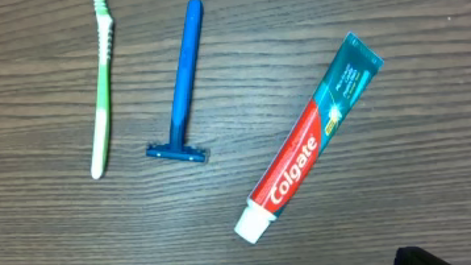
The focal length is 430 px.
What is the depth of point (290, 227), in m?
0.278
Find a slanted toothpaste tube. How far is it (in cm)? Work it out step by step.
Pixel: (355, 65)
Edges: (247, 241), (366, 46)
Size in pixels = √((366 - 247)² + (241 - 46)²) = 228 px
Real size ≈ 14.5 cm
Depth = focal length · real size / size in pixels = 430 · 14.5 / 228 = 27.3 cm
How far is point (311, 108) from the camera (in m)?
0.270
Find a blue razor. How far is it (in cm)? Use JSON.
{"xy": [174, 150], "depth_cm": 29.0}
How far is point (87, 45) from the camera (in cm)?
32.0
